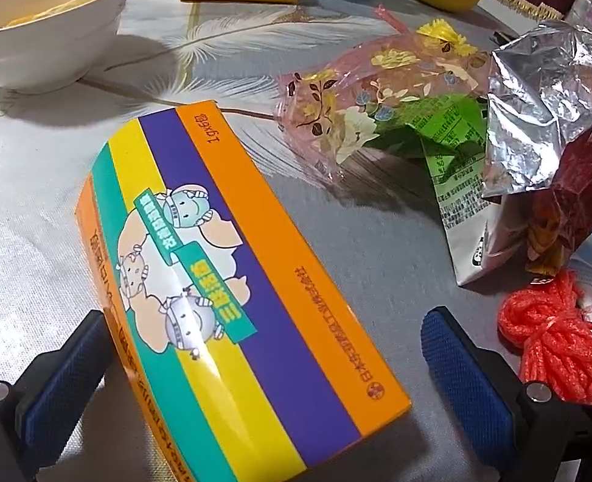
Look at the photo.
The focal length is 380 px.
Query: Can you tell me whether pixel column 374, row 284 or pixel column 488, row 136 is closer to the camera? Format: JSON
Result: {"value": "pixel column 488, row 136"}
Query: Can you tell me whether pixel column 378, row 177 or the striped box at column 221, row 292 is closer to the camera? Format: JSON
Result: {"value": "striped box at column 221, row 292"}
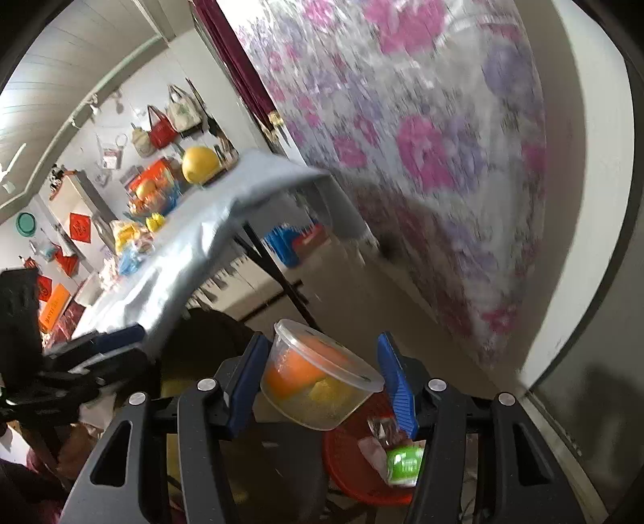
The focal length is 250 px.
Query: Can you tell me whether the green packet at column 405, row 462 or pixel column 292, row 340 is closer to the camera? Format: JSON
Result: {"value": "pixel column 292, row 340"}
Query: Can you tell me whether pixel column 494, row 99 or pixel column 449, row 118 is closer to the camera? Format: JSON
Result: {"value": "pixel column 494, row 99"}
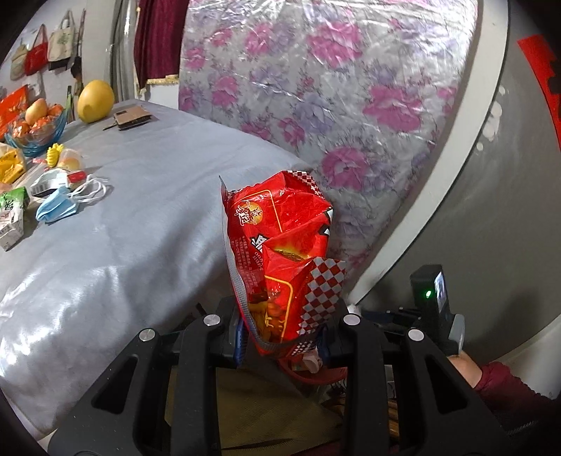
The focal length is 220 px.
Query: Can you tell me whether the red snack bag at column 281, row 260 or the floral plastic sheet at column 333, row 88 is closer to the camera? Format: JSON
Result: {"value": "red snack bag"}
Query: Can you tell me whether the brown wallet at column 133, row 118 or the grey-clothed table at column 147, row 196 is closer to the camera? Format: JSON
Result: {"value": "grey-clothed table"}
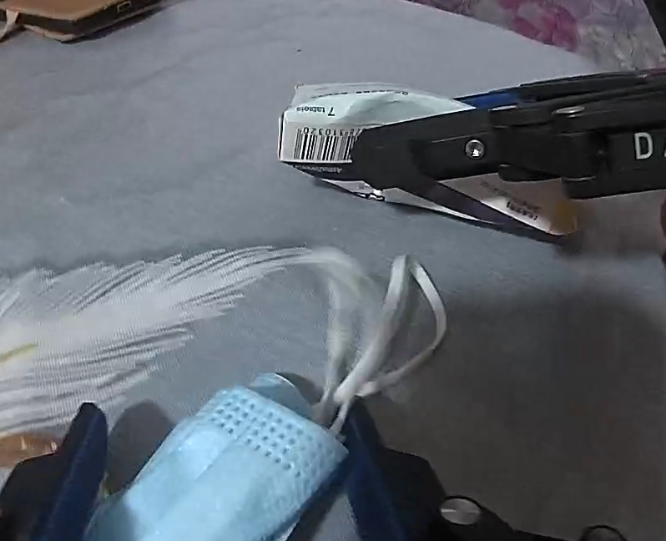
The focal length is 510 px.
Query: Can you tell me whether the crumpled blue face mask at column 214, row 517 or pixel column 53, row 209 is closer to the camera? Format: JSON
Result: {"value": "crumpled blue face mask at column 214, row 517"}
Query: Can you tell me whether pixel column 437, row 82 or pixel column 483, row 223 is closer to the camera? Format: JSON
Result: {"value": "pixel column 483, row 223"}
